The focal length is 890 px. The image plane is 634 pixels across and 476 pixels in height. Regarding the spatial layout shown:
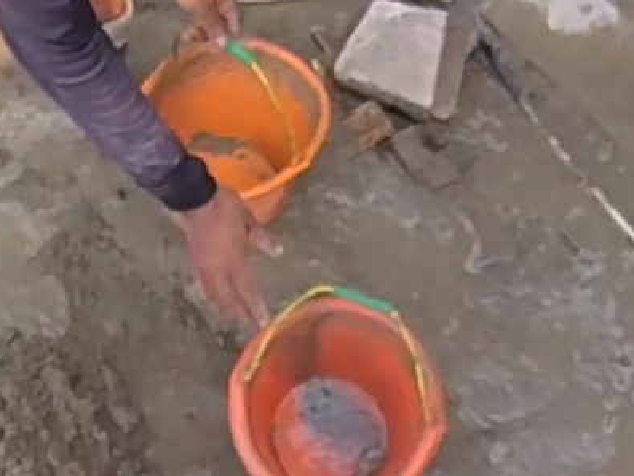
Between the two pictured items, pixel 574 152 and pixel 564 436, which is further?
pixel 574 152

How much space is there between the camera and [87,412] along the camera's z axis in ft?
4.221

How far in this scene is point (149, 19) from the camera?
1682 mm

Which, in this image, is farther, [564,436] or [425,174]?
[425,174]

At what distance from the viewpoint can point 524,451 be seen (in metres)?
1.366

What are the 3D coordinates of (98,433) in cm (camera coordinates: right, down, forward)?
(-32.1, 28.7, 128.4)

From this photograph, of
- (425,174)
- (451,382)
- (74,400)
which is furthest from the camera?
(425,174)

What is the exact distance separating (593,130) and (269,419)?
0.797 m

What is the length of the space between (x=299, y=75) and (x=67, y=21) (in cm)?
63.1

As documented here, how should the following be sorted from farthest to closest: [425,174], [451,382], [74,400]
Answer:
[425,174], [451,382], [74,400]

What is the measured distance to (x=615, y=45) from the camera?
171.9cm

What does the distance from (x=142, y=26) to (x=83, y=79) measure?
2.886ft

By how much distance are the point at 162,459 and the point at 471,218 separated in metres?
0.655

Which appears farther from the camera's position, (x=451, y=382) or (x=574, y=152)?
(x=574, y=152)

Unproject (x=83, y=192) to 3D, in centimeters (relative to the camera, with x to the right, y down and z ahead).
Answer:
(-41.2, -8.0, 154.7)

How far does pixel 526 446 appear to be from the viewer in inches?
53.97

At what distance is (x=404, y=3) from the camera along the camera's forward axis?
1685 millimetres

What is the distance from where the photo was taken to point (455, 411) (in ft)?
4.546

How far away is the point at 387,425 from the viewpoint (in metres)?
1.338

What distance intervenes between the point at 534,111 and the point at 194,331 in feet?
2.433

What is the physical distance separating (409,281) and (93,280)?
0.530 m

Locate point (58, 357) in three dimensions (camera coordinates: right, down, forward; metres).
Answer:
(-0.398, 0.183, 1.345)

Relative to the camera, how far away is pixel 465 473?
133.9cm
